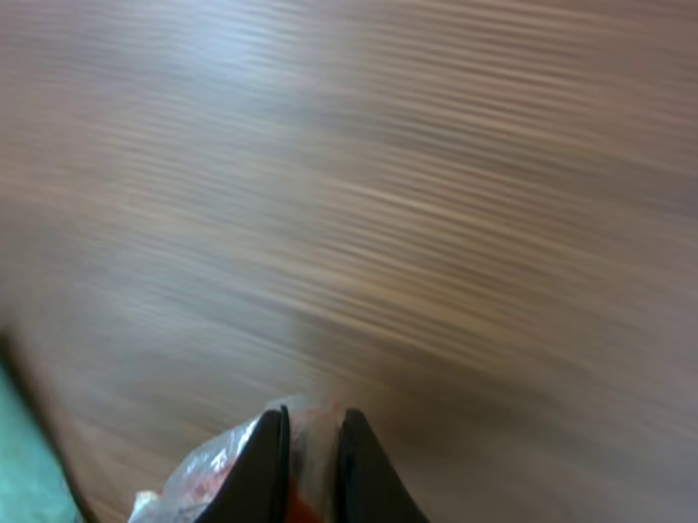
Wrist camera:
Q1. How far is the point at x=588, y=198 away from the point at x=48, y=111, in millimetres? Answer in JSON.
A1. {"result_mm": 158}

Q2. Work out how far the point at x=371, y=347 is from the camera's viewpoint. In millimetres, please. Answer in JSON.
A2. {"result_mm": 138}

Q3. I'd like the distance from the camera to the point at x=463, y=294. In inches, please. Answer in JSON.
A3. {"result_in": 5.0}

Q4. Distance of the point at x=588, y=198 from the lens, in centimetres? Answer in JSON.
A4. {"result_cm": 11.3}

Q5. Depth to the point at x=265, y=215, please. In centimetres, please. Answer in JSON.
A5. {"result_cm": 13.5}

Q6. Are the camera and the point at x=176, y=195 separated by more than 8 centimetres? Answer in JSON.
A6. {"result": true}

